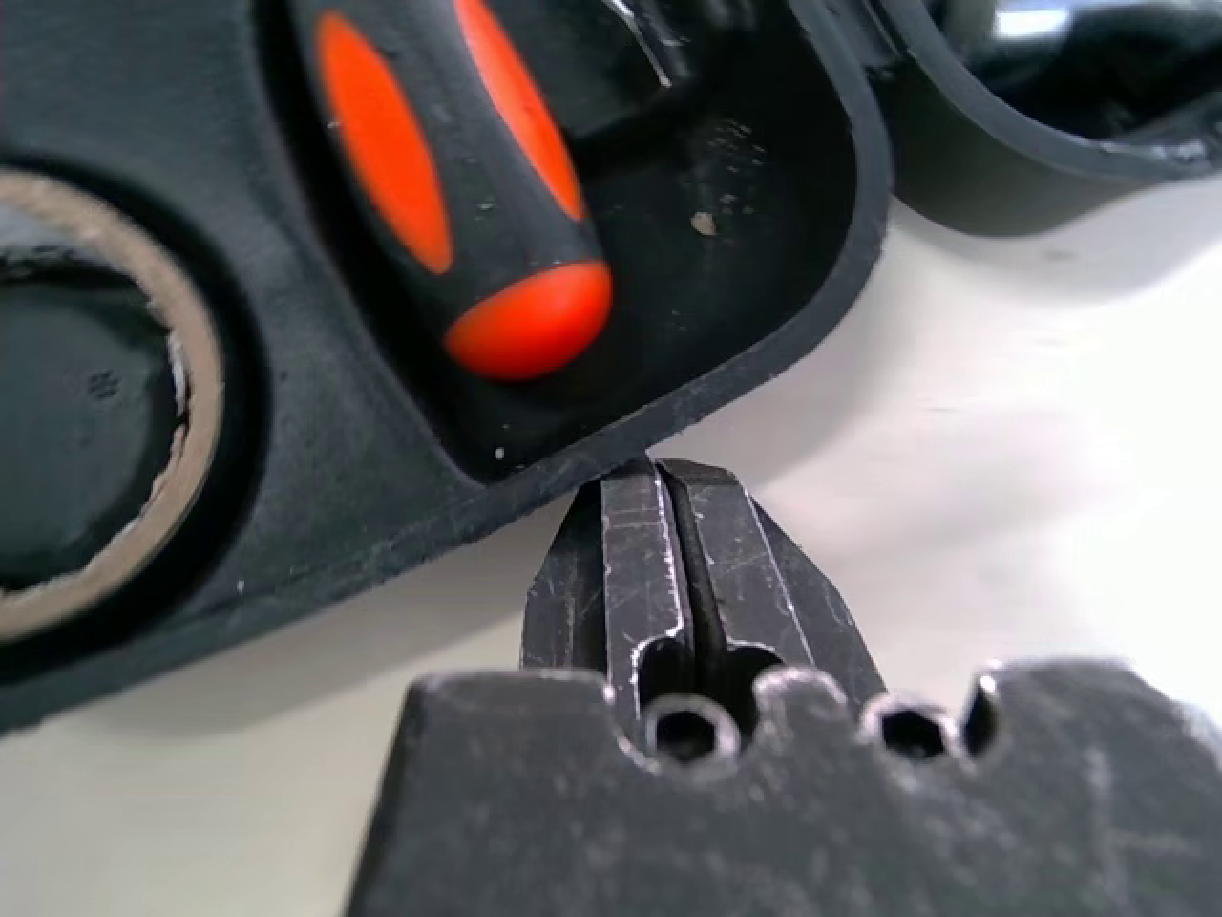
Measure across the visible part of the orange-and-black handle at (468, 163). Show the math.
Actual size ~ 2.5 cm
Edges: (367, 214), (552, 122)
Size in the image = sqrt((552 - 367)**2 + (214 - 122)**2) = 207 px
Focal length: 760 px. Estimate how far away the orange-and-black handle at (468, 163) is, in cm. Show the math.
Distance = focal length * actual size / size in the image = 760 * 2.5 / 207 = 9.2 cm
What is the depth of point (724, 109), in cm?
10.4
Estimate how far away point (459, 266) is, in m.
0.085
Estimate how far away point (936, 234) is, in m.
0.116
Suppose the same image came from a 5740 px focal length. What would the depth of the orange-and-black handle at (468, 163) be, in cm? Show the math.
Distance = focal length * actual size / size in the image = 5740 * 2.5 / 207 = 69.3 cm
